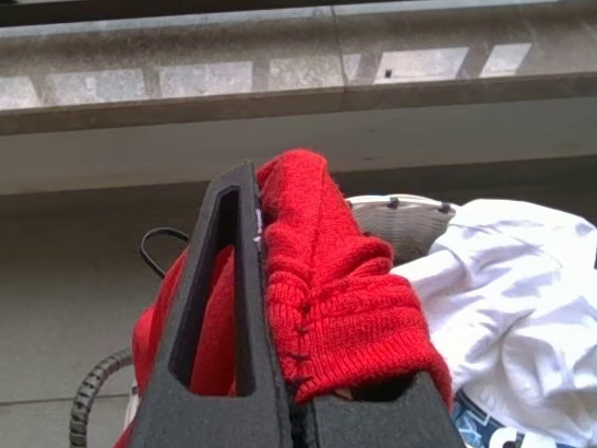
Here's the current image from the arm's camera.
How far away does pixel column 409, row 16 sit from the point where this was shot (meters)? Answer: 0.768
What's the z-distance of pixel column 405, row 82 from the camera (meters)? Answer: 0.731
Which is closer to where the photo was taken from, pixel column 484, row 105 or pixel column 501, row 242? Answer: pixel column 501, row 242
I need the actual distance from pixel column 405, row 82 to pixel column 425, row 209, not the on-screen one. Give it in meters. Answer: 0.185
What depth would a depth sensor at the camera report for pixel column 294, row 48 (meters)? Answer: 0.737
